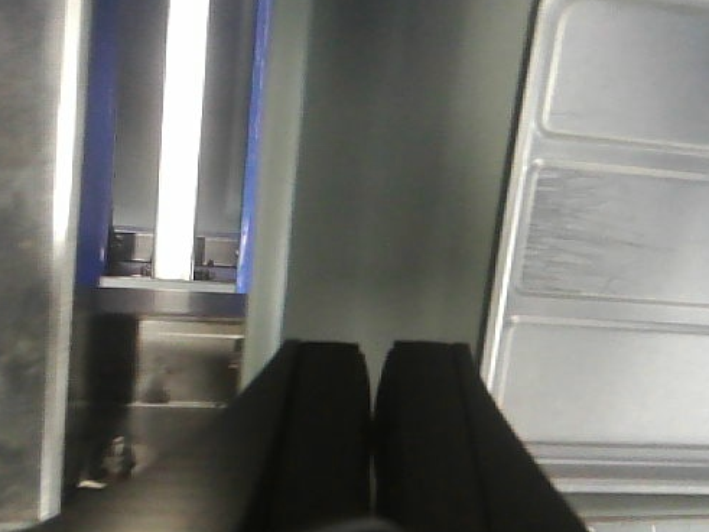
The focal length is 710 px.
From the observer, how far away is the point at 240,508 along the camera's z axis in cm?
7.2

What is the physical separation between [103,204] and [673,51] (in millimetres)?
163

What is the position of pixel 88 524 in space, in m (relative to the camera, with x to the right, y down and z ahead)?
(-0.024, 0.023, 0.068)

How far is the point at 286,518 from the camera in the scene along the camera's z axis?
3.02 inches

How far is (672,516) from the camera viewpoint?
0.213 metres

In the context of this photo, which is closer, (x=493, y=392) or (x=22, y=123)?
(x=22, y=123)

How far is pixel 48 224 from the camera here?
6.83 inches

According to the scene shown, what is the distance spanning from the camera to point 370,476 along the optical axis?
0.093 meters

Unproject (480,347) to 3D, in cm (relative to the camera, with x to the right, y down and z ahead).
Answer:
(3.6, 2.3, 20.8)

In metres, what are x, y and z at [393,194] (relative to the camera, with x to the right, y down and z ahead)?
(0.011, -0.020, 0.198)

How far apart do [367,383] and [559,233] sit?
0.399 feet

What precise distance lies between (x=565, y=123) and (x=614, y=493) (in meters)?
0.110

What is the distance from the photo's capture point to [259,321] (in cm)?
19.2

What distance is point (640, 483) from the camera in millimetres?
221

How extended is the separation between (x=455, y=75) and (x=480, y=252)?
0.164 ft

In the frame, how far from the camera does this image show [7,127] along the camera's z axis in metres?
0.169

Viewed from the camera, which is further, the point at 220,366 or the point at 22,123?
the point at 220,366

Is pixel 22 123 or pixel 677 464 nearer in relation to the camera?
pixel 22 123

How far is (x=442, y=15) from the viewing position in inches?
7.58

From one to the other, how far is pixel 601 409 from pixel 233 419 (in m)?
0.158

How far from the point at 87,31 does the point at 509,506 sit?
0.142m
